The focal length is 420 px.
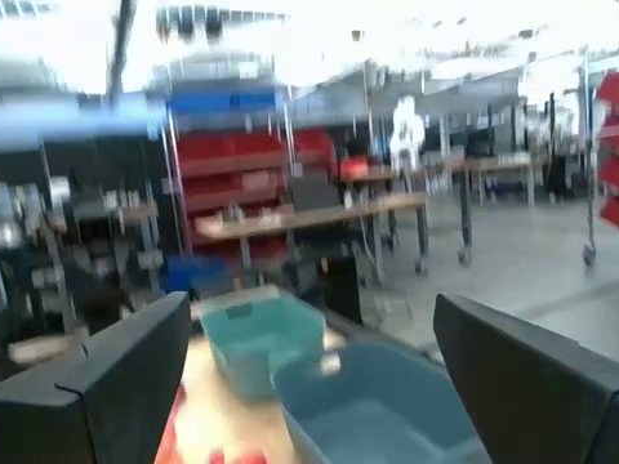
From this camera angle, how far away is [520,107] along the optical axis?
4.945 meters

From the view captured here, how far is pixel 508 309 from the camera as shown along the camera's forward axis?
9.269 ft

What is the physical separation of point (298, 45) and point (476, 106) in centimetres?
217.6

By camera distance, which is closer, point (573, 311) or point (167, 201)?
point (573, 311)

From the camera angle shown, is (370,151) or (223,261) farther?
(370,151)

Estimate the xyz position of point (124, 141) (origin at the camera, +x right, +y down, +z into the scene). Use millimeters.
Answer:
(-1585, -778, 3444)

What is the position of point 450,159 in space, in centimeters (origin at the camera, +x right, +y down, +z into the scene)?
(145.8, -75.9, 449.0)

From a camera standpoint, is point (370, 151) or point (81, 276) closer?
point (81, 276)

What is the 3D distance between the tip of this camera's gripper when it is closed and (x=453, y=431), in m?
0.356

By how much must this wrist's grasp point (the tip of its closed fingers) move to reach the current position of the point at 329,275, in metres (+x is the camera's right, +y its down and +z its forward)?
(0.130, 0.281, 2.812)

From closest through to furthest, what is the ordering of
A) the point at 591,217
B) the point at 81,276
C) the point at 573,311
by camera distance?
the point at 81,276, the point at 573,311, the point at 591,217

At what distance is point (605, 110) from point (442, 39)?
2.063 metres

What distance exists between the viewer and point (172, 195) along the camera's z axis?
344.7 cm

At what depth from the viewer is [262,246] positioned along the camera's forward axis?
349.0 centimetres

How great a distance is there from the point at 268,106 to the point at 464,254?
235.1 cm

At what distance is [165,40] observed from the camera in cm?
352.0

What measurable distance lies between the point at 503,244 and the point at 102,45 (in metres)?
4.274

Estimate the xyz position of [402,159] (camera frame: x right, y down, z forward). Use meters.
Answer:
(0.897, -0.707, 4.156)

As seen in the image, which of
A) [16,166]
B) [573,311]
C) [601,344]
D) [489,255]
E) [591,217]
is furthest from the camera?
[591,217]

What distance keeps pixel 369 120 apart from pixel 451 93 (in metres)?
1.093

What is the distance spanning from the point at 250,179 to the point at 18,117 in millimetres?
1935

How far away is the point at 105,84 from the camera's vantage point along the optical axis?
3.456 metres

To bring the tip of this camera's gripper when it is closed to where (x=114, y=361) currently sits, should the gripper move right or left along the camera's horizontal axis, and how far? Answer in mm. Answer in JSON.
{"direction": "left", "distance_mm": 33}

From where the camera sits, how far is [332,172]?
383.3 cm

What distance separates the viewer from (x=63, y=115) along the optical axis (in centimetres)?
327.9

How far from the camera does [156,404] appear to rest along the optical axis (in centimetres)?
8.2

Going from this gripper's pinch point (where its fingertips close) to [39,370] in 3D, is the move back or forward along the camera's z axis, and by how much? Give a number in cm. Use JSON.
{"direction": "back", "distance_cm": 4.9}
